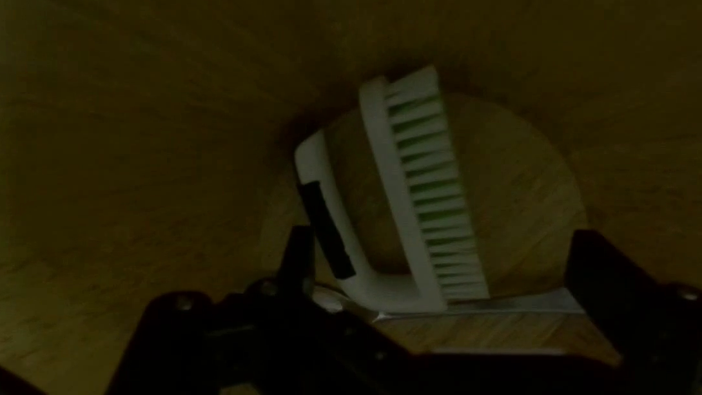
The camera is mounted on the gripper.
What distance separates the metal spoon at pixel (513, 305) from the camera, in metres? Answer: 0.228 metres
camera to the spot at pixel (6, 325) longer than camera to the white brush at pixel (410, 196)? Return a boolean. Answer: false
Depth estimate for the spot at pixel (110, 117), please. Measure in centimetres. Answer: 11.6 centimetres
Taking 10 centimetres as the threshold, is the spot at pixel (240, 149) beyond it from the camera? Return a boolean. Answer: true
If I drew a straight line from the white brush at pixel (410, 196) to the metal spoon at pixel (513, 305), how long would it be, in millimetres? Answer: 92 millimetres
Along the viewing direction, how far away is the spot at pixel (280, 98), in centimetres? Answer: 16.7 centimetres
